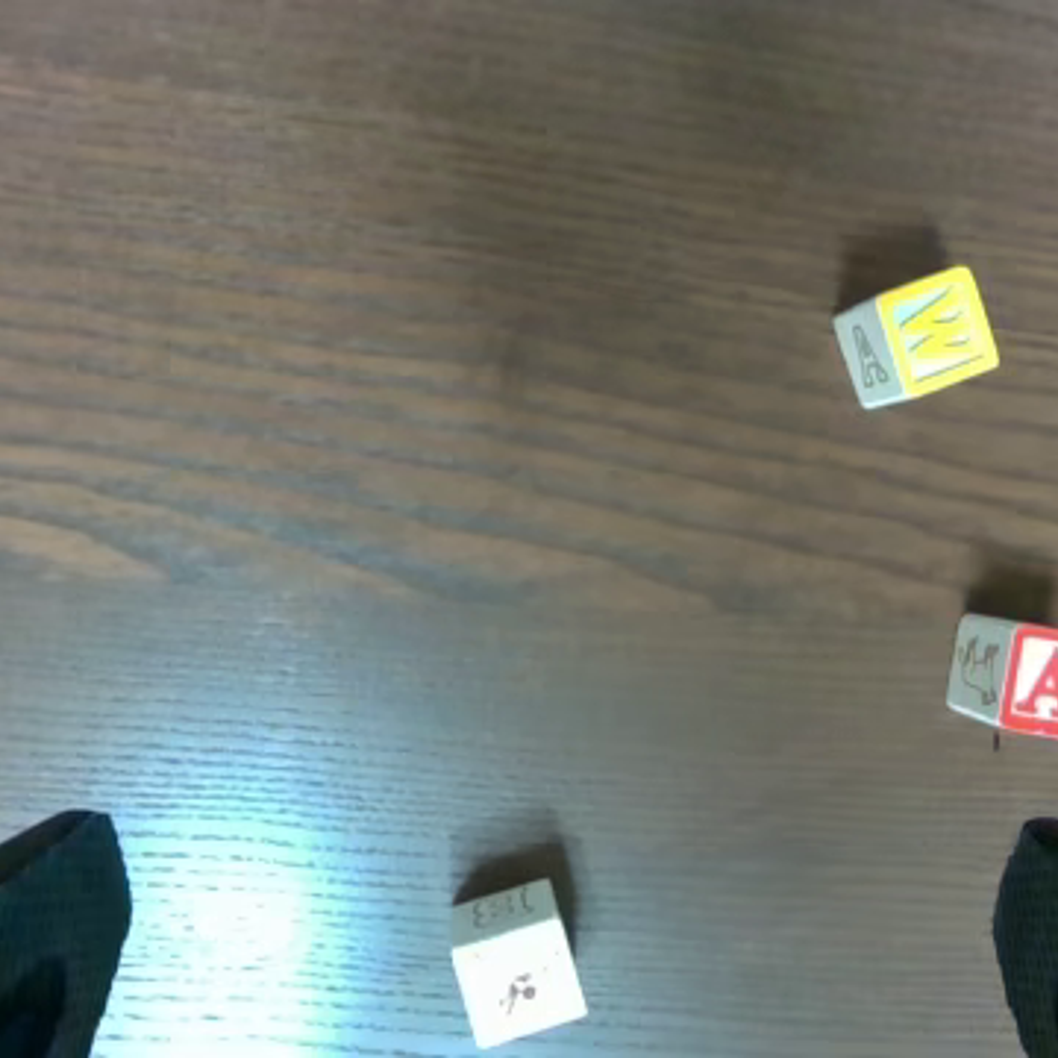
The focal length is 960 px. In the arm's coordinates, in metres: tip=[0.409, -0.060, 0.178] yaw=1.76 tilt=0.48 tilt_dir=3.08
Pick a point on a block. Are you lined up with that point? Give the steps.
Block: pixel (518, 974)
Where the gripper would land: (467, 652)
Offset right in the picture ≈ 0.014 m
Offset up in the picture ≈ -0.082 m
Picture right, in the arm's axes = (cos(yaw), sin(yaw)) = (cos(1.76), sin(1.76)) = (-0.188, 0.982)
Picture up, in the arm's axes = (-sin(yaw), cos(yaw)) = (-0.982, -0.188)
Move = offset right · picture right + offset up · picture up = 0.014 · (-0.188, 0.982) + (-0.082) · (-0.982, -0.188) = (0.078, 0.029) m
New position = tip + move = (0.409, -0.060) + (0.078, 0.029) = (0.487, -0.031) m
Distance to move = √(0.078² + 0.029²) = 0.083 m
Lined up (within 0.02 m)? 0.083 ≥ 0.02, so no
